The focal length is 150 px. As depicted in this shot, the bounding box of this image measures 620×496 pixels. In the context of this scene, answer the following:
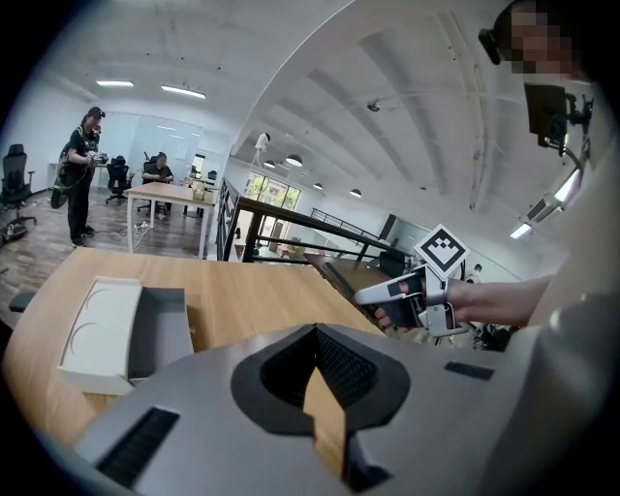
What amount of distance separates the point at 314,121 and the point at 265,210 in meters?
4.084

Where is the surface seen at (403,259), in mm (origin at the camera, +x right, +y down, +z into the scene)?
(1407, 148, 2058)

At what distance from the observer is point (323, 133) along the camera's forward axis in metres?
3.642

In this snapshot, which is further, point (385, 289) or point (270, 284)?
point (270, 284)

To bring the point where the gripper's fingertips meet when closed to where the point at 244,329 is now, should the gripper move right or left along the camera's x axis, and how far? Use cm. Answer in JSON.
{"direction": "left", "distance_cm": 19.4}

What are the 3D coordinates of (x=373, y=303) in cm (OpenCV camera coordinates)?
(9.8, 8.7, 21.8)

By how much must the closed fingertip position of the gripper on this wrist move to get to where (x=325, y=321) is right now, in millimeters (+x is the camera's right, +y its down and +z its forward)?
(41, 214, 403)

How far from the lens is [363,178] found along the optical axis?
5.891 meters

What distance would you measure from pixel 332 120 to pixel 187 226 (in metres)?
4.203

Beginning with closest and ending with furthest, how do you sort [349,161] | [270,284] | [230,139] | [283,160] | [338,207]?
[270,284] → [230,139] → [349,161] → [283,160] → [338,207]

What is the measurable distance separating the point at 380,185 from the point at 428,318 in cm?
655.3

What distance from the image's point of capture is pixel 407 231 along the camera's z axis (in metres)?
5.565

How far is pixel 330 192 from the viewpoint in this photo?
6333mm

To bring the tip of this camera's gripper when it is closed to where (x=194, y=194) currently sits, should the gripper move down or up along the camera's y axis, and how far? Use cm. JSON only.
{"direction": "up", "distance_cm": 67.9}

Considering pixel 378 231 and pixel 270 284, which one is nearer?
pixel 270 284

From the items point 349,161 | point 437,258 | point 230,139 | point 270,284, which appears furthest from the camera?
point 349,161

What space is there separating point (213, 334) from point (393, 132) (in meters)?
4.390

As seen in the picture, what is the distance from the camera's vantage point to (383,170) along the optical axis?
470.2 centimetres

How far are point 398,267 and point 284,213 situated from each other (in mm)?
1904

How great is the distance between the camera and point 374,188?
566.3 cm

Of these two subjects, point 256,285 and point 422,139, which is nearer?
point 256,285

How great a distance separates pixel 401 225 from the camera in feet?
18.623

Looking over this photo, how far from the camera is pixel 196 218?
279.4 cm

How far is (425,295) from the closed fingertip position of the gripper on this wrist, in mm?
176

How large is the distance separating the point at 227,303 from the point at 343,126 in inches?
178.72

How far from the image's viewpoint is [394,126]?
2.452 metres

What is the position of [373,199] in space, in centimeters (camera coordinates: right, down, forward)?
(258.1, -215.7, 578.7)
